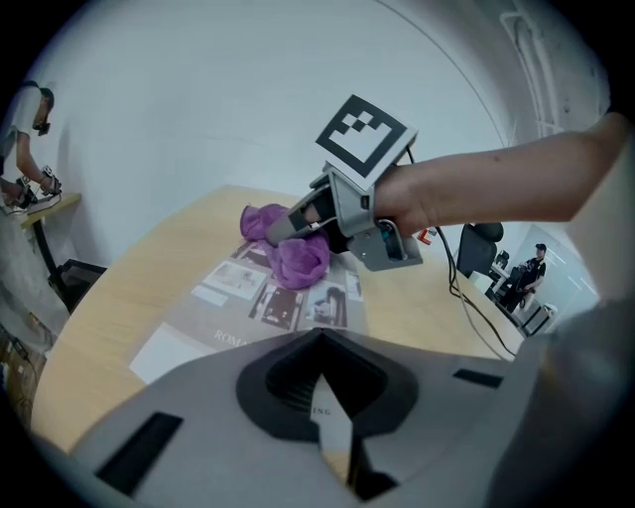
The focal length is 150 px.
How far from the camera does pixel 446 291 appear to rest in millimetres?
319

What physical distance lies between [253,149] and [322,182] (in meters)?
0.69

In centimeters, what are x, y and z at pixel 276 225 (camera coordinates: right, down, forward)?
(-4.7, -3.3, 17.0)

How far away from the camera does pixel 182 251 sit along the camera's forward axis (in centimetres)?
19.0

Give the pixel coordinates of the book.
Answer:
[260, 300]

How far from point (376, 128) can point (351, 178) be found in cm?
4.3

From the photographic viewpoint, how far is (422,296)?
10.67 inches

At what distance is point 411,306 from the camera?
9.30 inches

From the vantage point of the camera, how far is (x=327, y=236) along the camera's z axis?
0.592 ft

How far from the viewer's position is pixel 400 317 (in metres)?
0.21

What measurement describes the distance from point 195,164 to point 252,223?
2.357ft

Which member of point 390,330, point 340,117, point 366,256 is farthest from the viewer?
point 390,330

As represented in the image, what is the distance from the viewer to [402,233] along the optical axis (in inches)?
5.60

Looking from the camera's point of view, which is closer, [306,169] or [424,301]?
[424,301]

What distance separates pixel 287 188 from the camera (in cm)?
71.5

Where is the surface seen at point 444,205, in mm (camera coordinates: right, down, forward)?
(116, -44, 108)

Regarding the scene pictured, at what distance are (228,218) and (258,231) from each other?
201 millimetres

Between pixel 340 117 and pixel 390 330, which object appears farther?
pixel 390 330
